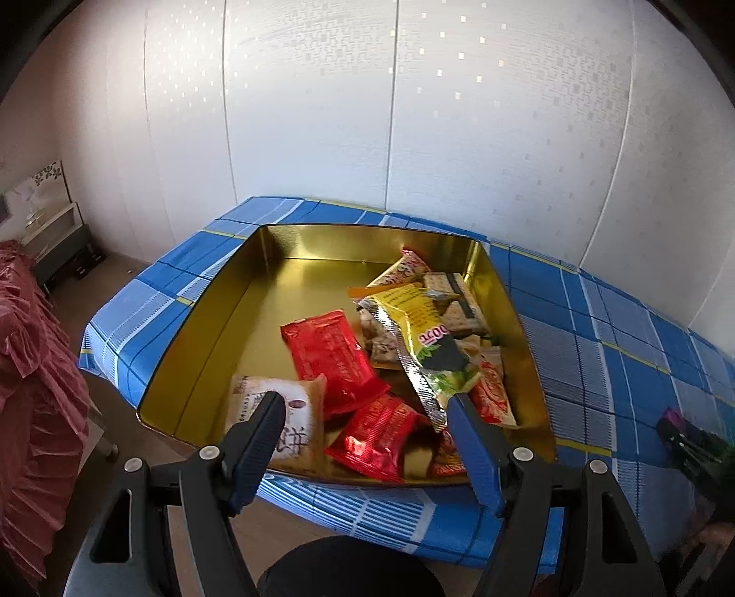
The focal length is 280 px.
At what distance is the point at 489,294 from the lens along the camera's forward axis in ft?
0.914

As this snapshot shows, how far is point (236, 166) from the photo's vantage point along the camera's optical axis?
553 mm

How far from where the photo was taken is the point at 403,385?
21.2 centimetres

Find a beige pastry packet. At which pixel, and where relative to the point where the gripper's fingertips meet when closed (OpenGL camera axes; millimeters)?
(294, 413), offset (-43, -23, -33)

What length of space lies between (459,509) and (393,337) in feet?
0.474

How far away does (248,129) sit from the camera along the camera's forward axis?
47.9cm

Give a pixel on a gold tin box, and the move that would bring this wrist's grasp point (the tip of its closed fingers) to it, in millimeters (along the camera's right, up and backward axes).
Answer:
[220, 321], offset (-146, 33, -129)

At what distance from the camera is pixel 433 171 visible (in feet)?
1.404

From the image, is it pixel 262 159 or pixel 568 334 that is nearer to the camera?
pixel 568 334

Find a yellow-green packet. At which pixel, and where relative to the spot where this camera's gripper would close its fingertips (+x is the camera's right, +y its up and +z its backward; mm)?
(422, 340), offset (40, 20, -62)

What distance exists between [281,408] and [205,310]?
17.9cm

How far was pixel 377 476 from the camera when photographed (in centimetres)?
14.7

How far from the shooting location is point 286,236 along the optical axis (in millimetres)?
341

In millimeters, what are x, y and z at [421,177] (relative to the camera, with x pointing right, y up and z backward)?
(99, 249, -444)

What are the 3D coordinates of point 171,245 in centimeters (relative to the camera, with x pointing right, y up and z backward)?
(-73.8, 28.3, -86.2)

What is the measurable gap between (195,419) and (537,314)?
379 mm

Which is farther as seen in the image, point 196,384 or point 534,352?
point 534,352

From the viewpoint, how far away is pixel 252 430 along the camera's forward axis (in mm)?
81

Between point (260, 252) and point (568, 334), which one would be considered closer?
point (568, 334)

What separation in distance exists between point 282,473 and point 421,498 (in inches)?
3.64
